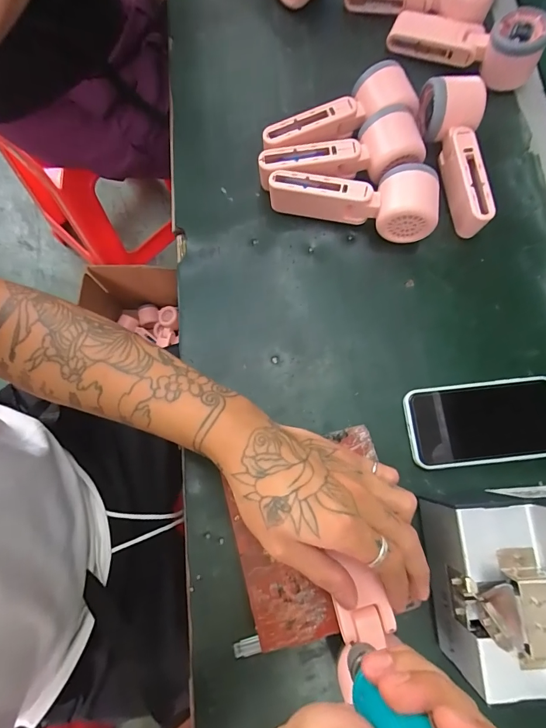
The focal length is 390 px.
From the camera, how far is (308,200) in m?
0.40

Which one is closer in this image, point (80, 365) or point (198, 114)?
point (80, 365)

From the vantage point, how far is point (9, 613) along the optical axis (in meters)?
0.29

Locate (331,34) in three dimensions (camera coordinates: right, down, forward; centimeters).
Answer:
(8.1, -45.8, 54.1)

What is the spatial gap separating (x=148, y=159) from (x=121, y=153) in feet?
0.15

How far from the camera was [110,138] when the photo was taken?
2.147ft

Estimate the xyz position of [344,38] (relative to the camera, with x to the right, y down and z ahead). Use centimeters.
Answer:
(9.8, -45.1, 53.8)

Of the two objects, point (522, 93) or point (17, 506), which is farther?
point (522, 93)

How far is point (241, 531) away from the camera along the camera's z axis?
1.036ft

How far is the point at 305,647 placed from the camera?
0.33 metres

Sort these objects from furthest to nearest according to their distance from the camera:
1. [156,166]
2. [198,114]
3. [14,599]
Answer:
[156,166] → [198,114] → [14,599]

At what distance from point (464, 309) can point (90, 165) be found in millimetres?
697

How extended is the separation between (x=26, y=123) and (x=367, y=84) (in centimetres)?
55.5

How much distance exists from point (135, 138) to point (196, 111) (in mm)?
131

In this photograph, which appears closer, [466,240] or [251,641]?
[251,641]

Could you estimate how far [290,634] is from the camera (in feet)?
0.98

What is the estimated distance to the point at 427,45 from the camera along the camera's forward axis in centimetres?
44.9

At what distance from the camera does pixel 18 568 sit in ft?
0.99

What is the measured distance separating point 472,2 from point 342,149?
25.2 centimetres

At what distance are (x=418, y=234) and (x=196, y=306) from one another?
237 millimetres

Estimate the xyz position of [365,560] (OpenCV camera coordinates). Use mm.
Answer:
(61, 130, 257)

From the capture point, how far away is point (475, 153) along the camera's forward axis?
391mm

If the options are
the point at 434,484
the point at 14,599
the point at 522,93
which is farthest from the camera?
the point at 522,93
